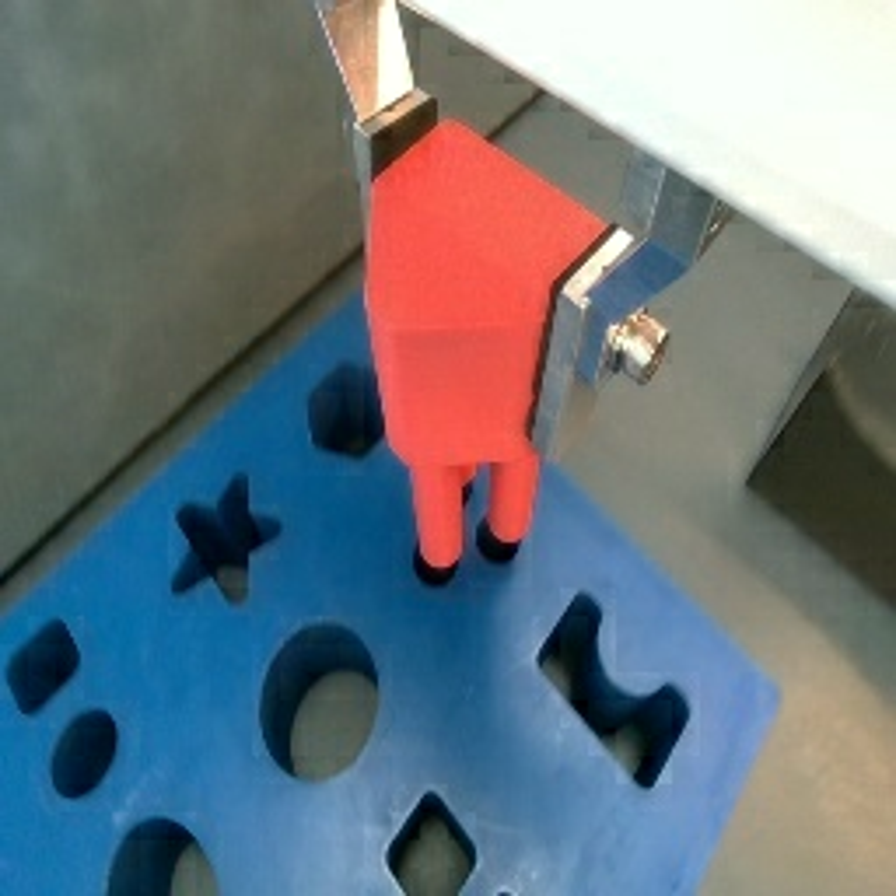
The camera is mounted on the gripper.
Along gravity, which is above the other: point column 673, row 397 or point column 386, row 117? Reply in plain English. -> Point column 386, row 117 is higher.
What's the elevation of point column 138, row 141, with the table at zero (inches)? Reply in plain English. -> Its height is 3 inches.
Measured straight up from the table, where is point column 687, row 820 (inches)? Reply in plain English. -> It's 2 inches up.
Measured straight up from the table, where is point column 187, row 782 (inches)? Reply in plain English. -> It's 2 inches up.
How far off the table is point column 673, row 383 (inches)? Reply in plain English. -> Its height is 0 inches.
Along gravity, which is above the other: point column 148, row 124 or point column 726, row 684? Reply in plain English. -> It's point column 148, row 124.
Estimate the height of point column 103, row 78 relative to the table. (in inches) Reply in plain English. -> It's 4 inches up.
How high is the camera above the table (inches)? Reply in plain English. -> The camera is at 10 inches.
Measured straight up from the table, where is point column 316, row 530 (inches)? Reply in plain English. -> It's 2 inches up.
